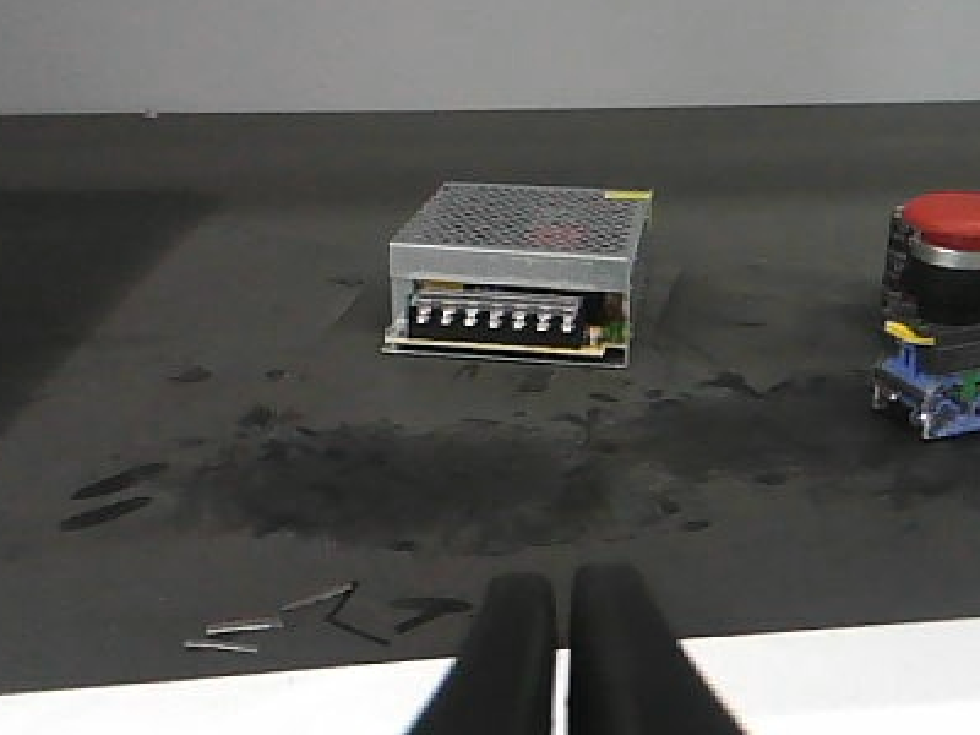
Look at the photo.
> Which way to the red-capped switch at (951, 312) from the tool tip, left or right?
Right
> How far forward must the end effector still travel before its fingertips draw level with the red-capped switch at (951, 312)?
10.7 inches
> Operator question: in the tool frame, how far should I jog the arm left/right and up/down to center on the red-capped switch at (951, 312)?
Right 5.2 inches, then down 2.5 inches
